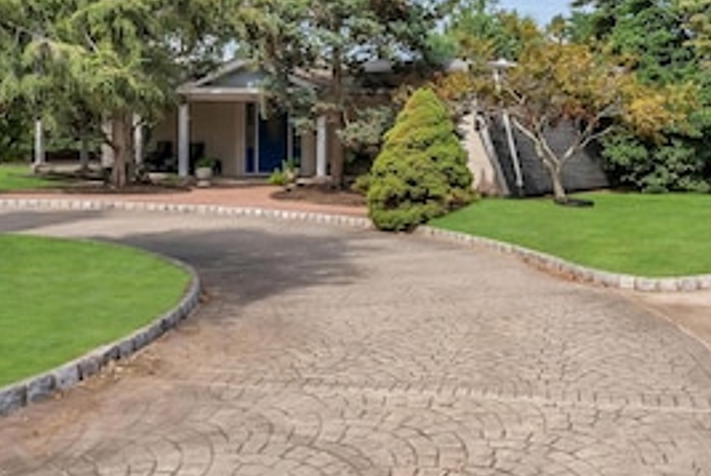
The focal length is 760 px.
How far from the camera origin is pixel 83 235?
644 inches

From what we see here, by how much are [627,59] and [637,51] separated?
4.02 m

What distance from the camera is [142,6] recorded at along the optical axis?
7.43m

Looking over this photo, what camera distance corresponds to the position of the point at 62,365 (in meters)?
7.18

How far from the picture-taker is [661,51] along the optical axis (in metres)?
21.8

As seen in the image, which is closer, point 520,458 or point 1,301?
point 520,458

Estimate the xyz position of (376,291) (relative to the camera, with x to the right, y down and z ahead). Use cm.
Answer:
(36, 66, 1062)

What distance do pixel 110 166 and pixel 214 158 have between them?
391 cm

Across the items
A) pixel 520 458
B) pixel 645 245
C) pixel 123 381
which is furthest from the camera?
pixel 645 245

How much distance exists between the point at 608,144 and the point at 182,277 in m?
15.2

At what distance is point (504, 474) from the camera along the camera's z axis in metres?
4.93

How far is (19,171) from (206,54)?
1300cm

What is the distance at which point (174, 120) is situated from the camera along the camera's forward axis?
97.2ft

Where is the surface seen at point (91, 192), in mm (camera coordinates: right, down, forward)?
(-7651, -1562, 24362)

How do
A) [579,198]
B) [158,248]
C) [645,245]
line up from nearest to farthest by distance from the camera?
1. [645,245]
2. [158,248]
3. [579,198]

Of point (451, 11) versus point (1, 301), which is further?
point (451, 11)

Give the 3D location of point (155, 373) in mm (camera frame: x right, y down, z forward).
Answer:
(-1695, 1132, 7411)

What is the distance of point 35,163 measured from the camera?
31408mm

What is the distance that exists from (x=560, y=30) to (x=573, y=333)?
39.2 feet

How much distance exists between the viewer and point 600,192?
71.5 ft

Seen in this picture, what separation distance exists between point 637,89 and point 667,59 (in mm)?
5770

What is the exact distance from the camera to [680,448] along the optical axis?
520 centimetres

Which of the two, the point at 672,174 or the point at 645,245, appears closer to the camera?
the point at 645,245
